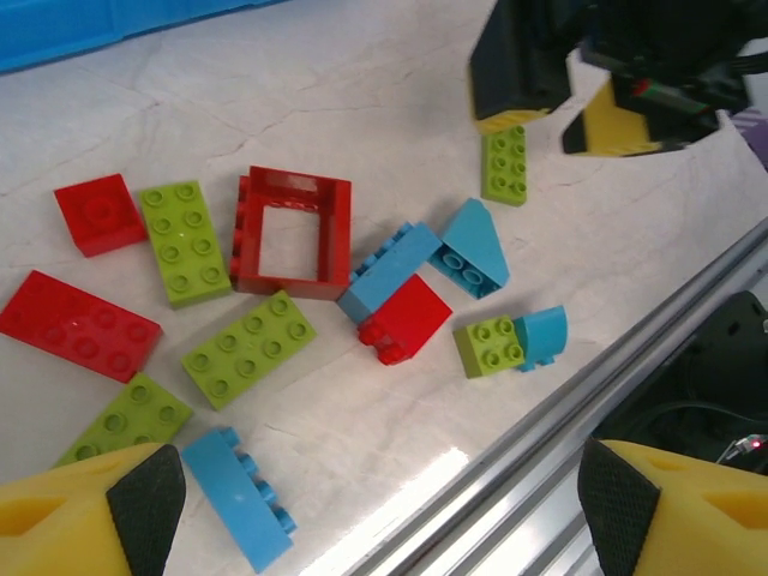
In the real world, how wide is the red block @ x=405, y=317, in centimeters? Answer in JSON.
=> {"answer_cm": 3.1}
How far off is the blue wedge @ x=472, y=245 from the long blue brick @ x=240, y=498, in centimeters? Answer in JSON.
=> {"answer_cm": 18.4}
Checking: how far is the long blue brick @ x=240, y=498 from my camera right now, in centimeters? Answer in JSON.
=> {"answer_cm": 20.8}
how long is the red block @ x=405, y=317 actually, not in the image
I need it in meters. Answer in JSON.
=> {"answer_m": 0.047}
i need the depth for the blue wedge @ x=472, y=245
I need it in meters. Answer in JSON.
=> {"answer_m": 0.284}
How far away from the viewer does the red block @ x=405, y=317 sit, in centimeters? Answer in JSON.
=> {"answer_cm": 25.8}
